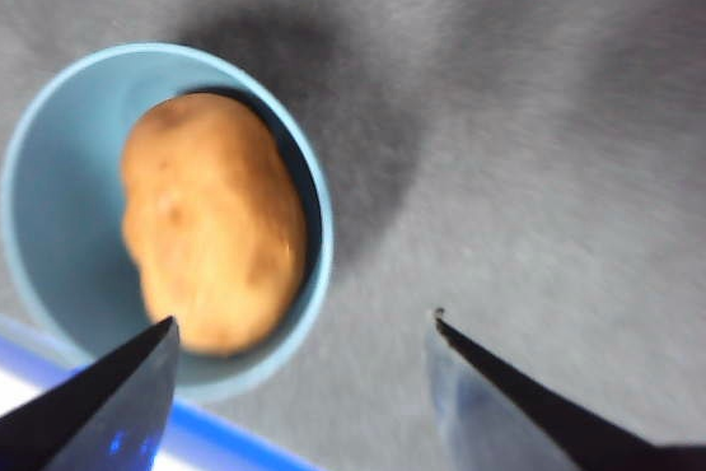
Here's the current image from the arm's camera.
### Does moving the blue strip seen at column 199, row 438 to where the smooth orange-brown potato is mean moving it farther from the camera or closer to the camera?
closer

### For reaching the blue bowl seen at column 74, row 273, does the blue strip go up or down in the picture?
up

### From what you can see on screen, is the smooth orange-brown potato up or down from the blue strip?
up

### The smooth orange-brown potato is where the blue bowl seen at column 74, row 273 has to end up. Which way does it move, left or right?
right

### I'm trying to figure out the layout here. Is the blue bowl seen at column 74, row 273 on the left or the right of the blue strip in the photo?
left

